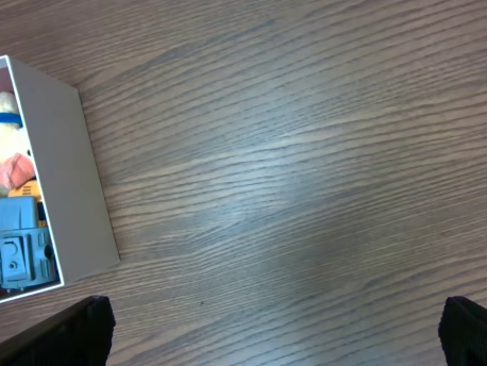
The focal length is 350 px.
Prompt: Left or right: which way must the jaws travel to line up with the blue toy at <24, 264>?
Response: Left.

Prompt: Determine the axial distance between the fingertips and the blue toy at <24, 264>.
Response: 0.17 m.

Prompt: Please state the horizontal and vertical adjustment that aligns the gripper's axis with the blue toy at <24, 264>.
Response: Left 0.21 m, down 0.11 m.

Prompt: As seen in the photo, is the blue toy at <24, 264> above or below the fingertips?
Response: Above.

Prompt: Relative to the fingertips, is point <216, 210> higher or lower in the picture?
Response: Higher.

